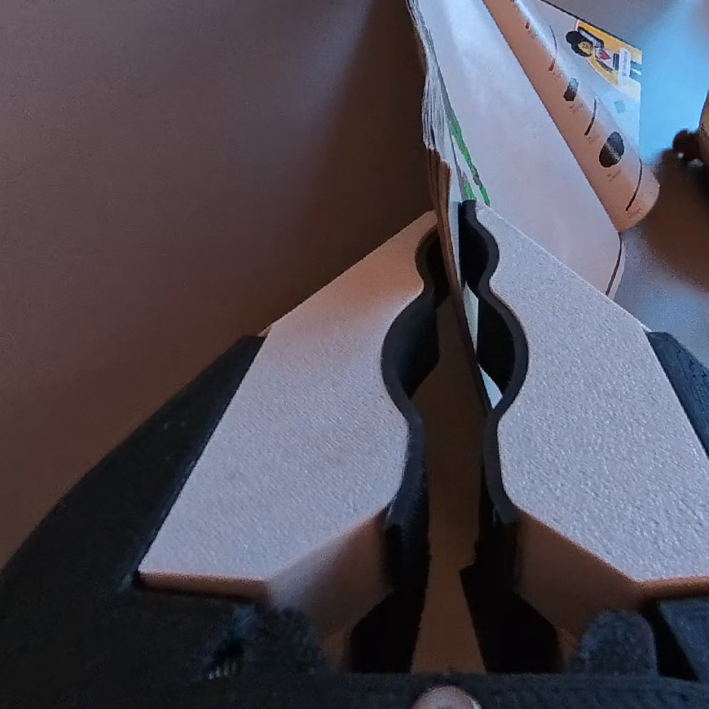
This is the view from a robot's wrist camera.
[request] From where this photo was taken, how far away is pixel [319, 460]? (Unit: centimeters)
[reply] 8.1 cm
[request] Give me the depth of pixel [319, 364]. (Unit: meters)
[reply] 0.094 m
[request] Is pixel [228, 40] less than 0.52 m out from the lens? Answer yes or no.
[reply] Yes
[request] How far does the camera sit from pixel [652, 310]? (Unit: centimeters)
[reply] 29.4 cm
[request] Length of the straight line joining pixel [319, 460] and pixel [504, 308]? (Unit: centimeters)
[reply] 3.7 cm
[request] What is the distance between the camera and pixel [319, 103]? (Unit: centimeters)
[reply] 29.7 cm
